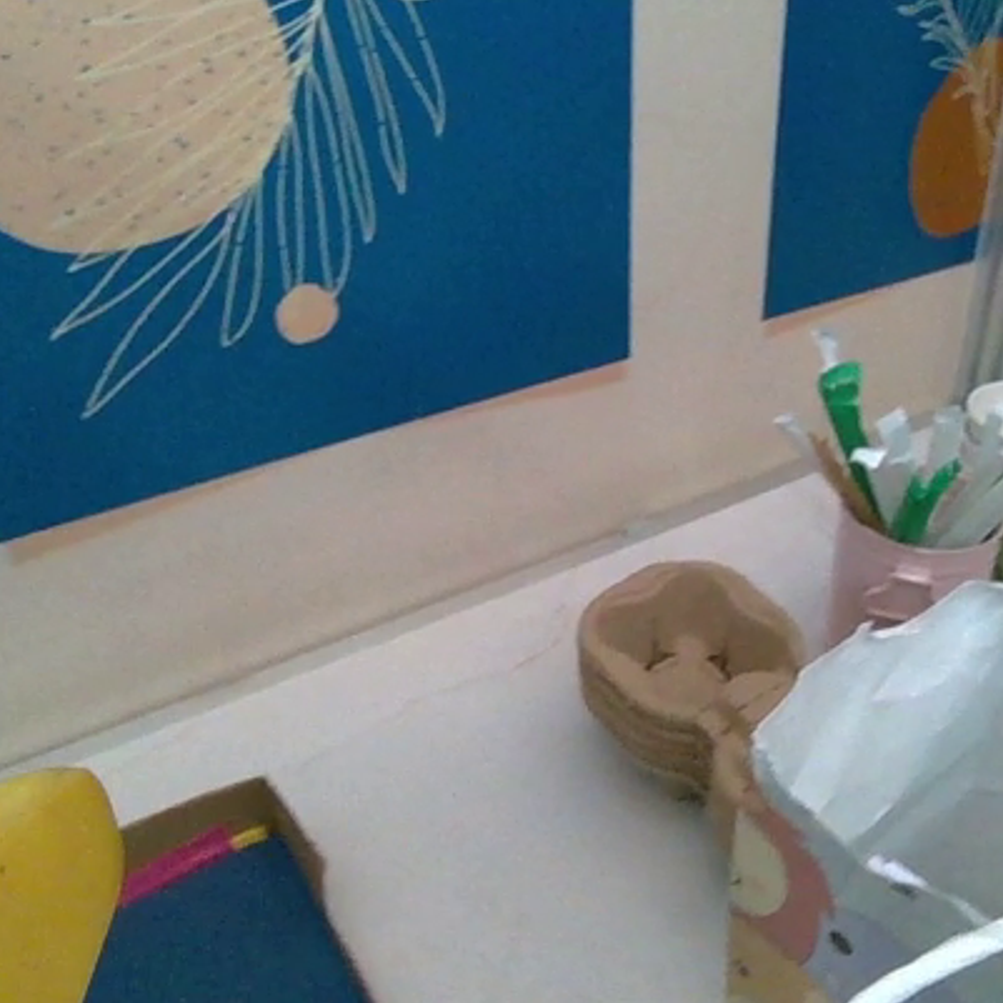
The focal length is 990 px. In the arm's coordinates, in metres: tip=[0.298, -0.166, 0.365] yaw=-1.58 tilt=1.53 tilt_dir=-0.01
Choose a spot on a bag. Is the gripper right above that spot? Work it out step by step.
Bag: at (984, 714)
Where the gripper would land: below the picture
Error right in the picture ≈ 0.109 m
Error up in the picture ≈ 0.150 m
Picture right, in the arm's axes = (cos(yaw), sin(yaw)) = (cos(-1.58), sin(-1.58)) = (-0.009, -1.000)
Picture up, in the arm's axes = (-sin(yaw), cos(yaw)) = (1.000, -0.009)
Move = error right · picture right + error up · picture up = 0.109 · (-0.009, -1.000) + 0.150 · (1.000, -0.009) = (0.149, -0.110) m
New position = tip + move = (0.298, -0.166) + (0.149, -0.110) = (0.447, -0.276) m
Length of the move = √(0.149² + (-0.110)²) = 0.185 m
Lined up (within 0.02 m)? 0.185 ≥ 0.02, so no
